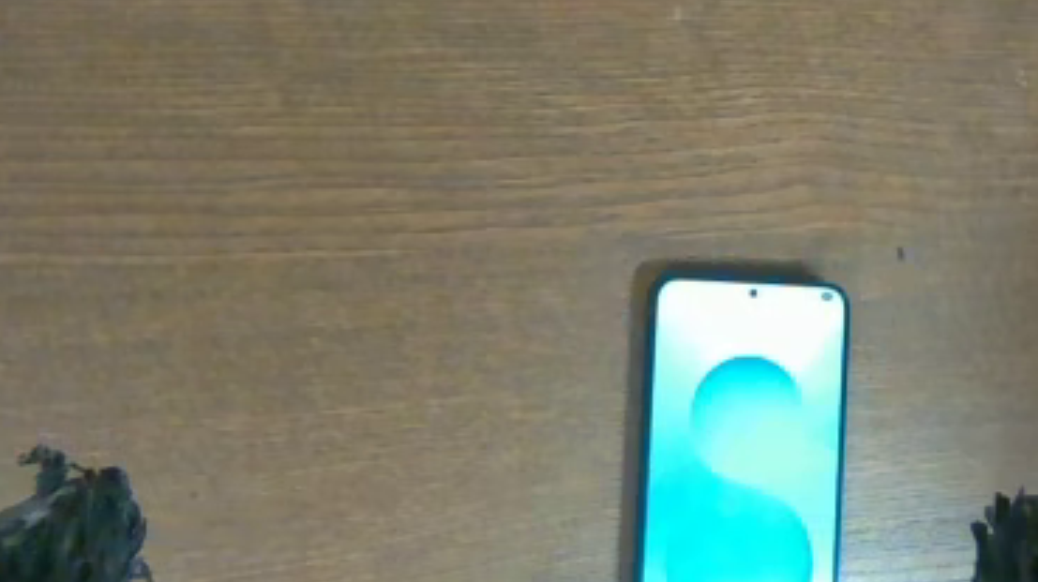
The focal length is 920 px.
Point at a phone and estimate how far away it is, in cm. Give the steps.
Position in the image: (749, 338)
Edge pixels: (642, 496), (839, 505)
Size in the image = √((839 − 642)² + (505 − 496)²) = 197 px
Physical size ≈ 7.4 cm
Distance from the camera = focal length × physical size ÷ size in the image = 920 × 7.4 ÷ 197 = 34.6 cm
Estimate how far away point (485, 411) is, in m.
0.323
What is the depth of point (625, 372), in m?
0.334
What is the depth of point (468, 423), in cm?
32.1
